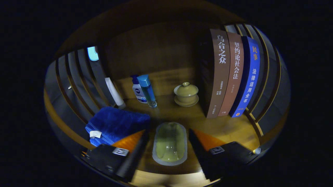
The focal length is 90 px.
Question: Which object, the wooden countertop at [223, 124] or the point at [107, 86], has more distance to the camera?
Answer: the point at [107, 86]

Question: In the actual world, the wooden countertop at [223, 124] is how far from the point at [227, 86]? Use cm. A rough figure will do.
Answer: 13 centimeters

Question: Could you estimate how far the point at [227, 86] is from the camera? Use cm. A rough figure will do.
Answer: 15 centimeters

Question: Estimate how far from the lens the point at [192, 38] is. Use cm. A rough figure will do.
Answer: 22 centimeters

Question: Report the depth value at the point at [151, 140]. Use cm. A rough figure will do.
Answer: 20 centimeters

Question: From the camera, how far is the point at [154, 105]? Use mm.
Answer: 312 millimeters

